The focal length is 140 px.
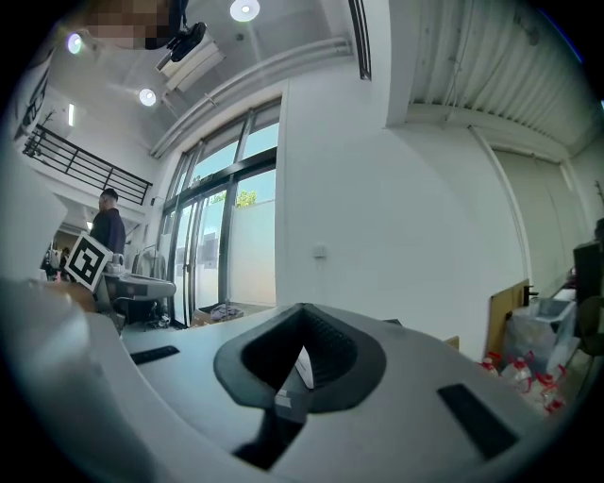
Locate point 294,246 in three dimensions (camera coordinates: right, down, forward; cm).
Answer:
(-8.3, 6.8, 111.9)

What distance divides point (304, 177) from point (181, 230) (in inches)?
107.87

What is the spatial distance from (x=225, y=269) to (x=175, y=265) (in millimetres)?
1604

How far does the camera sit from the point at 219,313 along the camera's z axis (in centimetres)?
111.9

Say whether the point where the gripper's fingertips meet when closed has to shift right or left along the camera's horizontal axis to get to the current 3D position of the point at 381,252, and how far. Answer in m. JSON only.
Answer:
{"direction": "right", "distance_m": 0.534}

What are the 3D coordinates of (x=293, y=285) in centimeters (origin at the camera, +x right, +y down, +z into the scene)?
(-9.6, 36.4, 106.3)

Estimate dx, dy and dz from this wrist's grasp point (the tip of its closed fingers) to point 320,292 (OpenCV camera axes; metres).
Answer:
(0.115, 0.344, 0.884)

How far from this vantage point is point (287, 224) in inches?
46.44

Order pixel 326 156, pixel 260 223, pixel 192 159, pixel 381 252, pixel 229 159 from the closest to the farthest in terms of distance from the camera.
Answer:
pixel 381 252
pixel 326 156
pixel 260 223
pixel 229 159
pixel 192 159

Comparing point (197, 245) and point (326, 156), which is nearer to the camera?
point (326, 156)

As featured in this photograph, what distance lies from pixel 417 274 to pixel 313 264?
29.21 inches

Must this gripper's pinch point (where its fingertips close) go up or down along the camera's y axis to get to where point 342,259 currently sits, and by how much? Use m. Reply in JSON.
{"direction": "down", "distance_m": 0.102}

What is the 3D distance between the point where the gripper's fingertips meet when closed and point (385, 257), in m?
0.97

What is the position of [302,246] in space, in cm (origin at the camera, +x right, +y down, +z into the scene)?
(-2.3, 6.7, 110.0)

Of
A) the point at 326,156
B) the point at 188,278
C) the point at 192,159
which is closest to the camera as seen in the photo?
the point at 326,156

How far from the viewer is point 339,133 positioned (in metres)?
1.21

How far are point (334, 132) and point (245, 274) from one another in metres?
1.86

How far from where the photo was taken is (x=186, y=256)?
2055 millimetres

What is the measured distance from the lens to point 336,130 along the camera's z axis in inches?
48.36

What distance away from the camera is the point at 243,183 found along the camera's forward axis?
78.20 inches

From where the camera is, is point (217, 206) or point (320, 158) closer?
point (320, 158)

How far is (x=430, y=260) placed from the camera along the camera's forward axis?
79.6 centimetres

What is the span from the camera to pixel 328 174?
3.785 ft

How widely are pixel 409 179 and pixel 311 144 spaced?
0.95m

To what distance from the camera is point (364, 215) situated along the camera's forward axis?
1.00 m

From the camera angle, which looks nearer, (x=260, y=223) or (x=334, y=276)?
(x=334, y=276)

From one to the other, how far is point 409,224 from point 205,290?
2.62 m
